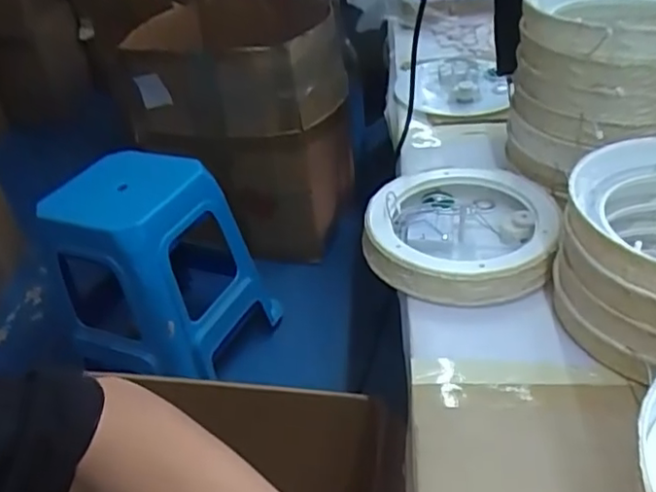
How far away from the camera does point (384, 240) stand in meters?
0.650

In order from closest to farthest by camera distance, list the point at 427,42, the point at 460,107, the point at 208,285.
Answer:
the point at 460,107 < the point at 427,42 < the point at 208,285

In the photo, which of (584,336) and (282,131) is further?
(282,131)

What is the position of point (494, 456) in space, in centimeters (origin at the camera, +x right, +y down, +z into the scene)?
(12.7, 16.0, 46.6)

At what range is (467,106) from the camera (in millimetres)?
968

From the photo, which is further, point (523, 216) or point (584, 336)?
point (523, 216)

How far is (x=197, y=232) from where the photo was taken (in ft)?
5.431

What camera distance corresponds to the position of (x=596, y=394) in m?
0.506

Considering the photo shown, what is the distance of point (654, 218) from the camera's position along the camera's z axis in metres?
0.605

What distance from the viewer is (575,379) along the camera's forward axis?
525mm

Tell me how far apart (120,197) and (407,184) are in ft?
2.936

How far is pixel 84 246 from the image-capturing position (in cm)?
138.2

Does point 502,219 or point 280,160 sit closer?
point 502,219

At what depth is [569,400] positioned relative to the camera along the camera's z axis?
1.662ft

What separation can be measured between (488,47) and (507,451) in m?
0.913

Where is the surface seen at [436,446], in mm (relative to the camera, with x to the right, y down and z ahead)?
(86, 158, 484)

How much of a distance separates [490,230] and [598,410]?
24.6cm

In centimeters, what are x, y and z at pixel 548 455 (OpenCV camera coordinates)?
(16.8, 15.9, 46.3)

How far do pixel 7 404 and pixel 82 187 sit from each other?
1177 millimetres

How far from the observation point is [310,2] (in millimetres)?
2241

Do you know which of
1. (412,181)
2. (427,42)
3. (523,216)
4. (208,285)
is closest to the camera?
(523,216)

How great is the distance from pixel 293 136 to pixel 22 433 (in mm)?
1458

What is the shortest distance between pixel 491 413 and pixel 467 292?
130mm
